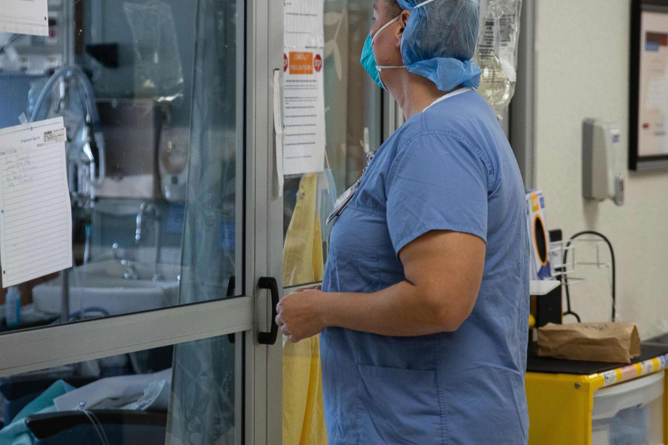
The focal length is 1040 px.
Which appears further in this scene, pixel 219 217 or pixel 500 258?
pixel 219 217

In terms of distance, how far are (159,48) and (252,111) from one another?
0.85 feet

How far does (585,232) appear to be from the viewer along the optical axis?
3196 millimetres

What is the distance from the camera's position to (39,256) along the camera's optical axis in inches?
79.4

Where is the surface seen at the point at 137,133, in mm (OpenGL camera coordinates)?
(-439, 198, -2303)

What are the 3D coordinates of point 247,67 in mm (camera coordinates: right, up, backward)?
(-202, 362, -2401)

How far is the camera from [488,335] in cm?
181

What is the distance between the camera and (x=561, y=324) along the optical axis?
2.80 metres

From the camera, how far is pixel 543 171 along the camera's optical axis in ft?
10.8

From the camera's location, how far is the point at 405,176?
5.63 feet

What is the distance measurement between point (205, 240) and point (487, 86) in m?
0.80

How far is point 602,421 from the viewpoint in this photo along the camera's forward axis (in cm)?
259

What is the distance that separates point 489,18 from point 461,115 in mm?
945

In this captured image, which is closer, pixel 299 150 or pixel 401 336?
pixel 401 336

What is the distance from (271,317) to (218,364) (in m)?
0.17

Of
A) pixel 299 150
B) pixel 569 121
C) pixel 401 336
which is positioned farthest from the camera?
pixel 569 121

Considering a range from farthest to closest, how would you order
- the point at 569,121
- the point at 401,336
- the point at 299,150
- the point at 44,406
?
1. the point at 569,121
2. the point at 299,150
3. the point at 44,406
4. the point at 401,336

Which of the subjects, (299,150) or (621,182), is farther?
(621,182)

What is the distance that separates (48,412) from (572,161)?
1952 mm

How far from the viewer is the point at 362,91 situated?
9.15 feet

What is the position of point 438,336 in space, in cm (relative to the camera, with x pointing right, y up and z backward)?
(18, -19, -178)

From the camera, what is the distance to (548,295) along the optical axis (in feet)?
9.08

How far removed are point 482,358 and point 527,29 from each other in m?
1.64
